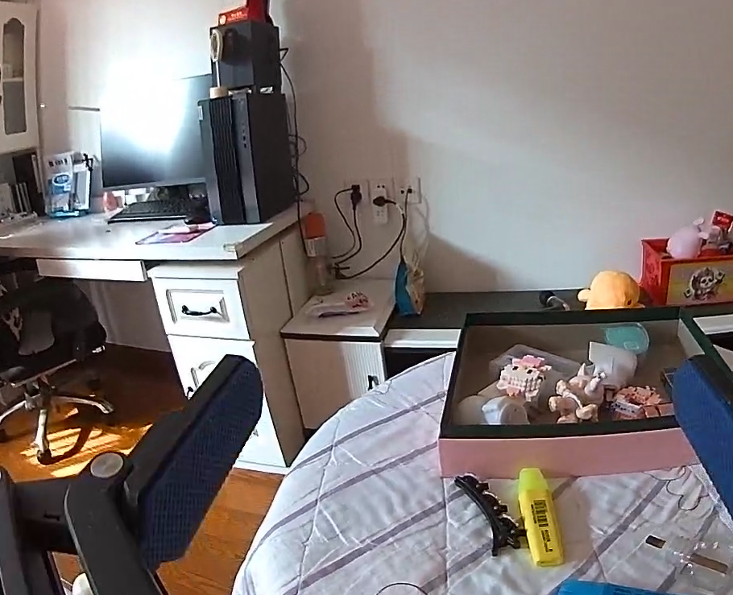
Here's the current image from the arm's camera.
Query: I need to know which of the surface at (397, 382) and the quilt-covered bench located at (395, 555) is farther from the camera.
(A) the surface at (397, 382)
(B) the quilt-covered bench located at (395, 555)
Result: A
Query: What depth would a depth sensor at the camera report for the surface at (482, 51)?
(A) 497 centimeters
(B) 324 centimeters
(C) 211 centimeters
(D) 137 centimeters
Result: D
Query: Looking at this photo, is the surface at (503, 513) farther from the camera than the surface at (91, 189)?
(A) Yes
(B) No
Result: B
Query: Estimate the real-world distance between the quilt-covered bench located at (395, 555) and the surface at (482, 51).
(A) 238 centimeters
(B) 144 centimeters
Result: B
